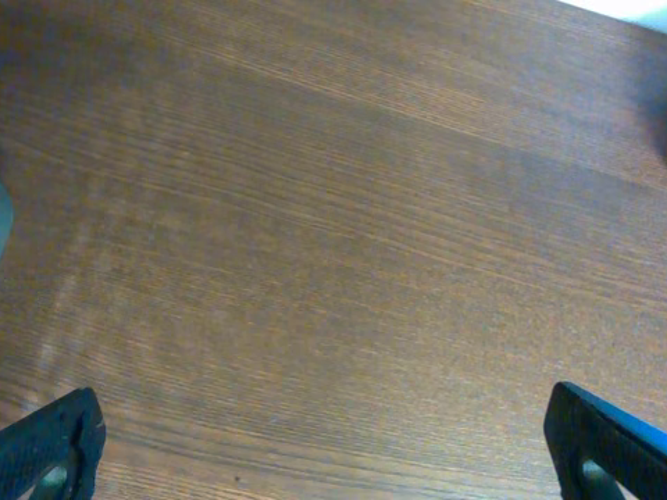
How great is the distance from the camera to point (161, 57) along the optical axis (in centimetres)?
33.4

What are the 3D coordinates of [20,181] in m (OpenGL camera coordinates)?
(-0.212, 0.047, -0.301)

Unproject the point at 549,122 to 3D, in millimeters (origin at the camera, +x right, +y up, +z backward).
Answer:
(175, 103, -366)

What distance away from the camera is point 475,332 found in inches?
12.68

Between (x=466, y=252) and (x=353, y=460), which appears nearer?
(x=353, y=460)

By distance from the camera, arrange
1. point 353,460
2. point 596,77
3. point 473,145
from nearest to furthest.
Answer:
point 353,460, point 473,145, point 596,77

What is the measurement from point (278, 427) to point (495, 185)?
0.237 metres

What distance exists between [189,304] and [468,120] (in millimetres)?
253

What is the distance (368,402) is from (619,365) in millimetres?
190

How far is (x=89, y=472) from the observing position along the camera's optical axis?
9.1cm

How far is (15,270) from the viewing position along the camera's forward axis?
0.289m

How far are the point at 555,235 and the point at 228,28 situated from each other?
297 mm

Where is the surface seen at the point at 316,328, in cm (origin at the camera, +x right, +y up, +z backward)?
(-1.2, -5.4, -30.8)

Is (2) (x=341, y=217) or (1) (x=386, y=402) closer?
(1) (x=386, y=402)

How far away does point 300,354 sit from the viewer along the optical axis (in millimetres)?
303

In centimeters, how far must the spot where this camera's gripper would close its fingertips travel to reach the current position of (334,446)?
22.0

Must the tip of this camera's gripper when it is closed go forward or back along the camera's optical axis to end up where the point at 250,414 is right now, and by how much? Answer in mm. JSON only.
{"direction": "forward", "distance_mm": 195}

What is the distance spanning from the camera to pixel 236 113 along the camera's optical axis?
33.2 cm

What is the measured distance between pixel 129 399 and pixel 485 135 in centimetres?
31.9

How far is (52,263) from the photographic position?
29.3cm

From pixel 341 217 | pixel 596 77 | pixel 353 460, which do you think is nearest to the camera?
pixel 353 460

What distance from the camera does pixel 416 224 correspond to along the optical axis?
13.10 inches

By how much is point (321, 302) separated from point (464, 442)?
13.6 centimetres

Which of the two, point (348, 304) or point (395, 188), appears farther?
point (395, 188)

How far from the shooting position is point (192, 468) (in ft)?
0.916

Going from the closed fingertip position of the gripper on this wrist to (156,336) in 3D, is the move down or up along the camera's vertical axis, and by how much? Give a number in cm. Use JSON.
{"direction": "down", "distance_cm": 2.3}

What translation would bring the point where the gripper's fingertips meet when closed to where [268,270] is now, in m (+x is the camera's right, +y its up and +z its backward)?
(-0.043, 0.020, -0.216)
